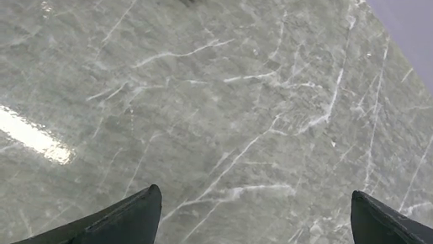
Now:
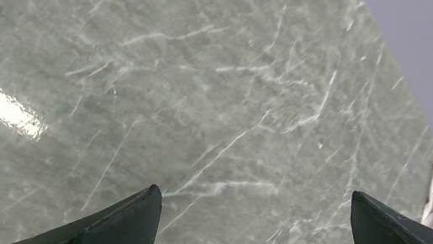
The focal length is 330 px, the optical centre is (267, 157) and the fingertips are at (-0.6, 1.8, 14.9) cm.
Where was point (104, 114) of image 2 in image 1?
[123, 132]
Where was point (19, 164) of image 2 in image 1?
[52, 185]
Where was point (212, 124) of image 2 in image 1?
[225, 132]
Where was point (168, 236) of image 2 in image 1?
[192, 242]
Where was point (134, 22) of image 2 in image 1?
[144, 44]
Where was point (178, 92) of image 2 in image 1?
[190, 105]
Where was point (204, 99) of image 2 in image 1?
[215, 110]
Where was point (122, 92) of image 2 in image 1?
[138, 110]
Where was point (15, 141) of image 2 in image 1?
[47, 164]
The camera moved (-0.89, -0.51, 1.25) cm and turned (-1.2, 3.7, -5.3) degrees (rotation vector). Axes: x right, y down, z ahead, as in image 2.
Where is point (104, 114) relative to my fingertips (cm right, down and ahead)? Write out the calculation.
In image 1: (123, 132)
Lens distortion: small
Without the rotation = (123, 132) rotated by (1.2, -3.7, 5.3) degrees = (100, 110)
Parallax in x = 100 − 104 = -4 px, too small to triangulate
Depth by eye ≈ 28.6 cm
Right of the camera ≈ -14.3 cm
Down from the camera ≈ -3.8 cm
From the fingertips = (right, down, depth) − fingertips = (-14.3, -3.8, 28.6) − (-0.6, 1.8, 14.9) = (-13.7, -5.6, 13.7) cm
Between the fingers? no
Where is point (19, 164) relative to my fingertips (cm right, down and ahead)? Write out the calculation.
In image 1: (52, 185)
Lens distortion: small
Without the rotation = (52, 185) rotated by (1.2, -3.7, 5.3) degrees = (19, 157)
Parallax in y = 157 − 164 = -7 px, too small to triangulate
Depth by eye ≈ 24.5 cm
Right of the camera ≈ -18.7 cm
Down from the camera ≈ 0.5 cm
From the fingertips = (right, down, depth) − fingertips = (-18.7, 0.5, 24.5) − (-0.6, 1.8, 14.9) = (-18.1, -1.3, 9.6) cm
Between the fingers? no
